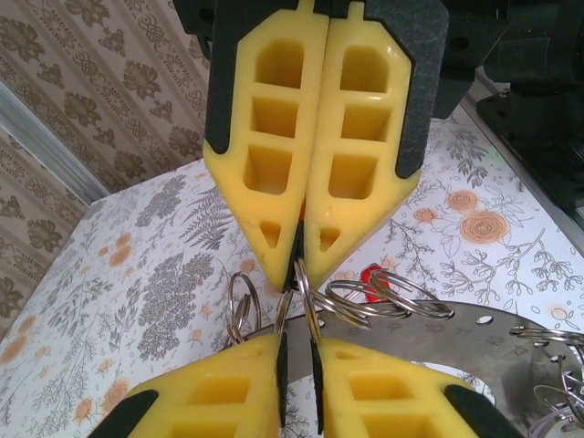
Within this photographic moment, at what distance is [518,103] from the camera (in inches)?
13.11

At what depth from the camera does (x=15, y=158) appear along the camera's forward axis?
0.662m

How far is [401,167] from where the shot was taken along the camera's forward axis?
3.19 inches

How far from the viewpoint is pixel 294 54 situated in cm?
8.3

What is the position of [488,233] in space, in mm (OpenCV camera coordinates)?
(174, 12, 317)

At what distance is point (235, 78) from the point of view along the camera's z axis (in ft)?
0.266

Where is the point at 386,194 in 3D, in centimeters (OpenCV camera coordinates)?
(2.1, -0.6, 8.2)

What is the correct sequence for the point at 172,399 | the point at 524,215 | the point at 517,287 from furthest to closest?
the point at 524,215 → the point at 517,287 → the point at 172,399

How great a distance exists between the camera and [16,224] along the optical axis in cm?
62.6

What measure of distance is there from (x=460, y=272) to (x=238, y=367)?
0.906ft

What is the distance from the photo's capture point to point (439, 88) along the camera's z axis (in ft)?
0.407

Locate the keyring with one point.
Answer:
(310,306)

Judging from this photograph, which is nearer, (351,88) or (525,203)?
(351,88)

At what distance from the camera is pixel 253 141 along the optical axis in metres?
0.082

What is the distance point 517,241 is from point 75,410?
458 mm

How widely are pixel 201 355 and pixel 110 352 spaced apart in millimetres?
131

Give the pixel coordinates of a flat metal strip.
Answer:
(447, 330)

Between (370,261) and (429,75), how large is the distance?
28.1cm

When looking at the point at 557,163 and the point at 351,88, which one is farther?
the point at 557,163

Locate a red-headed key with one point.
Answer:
(377, 296)
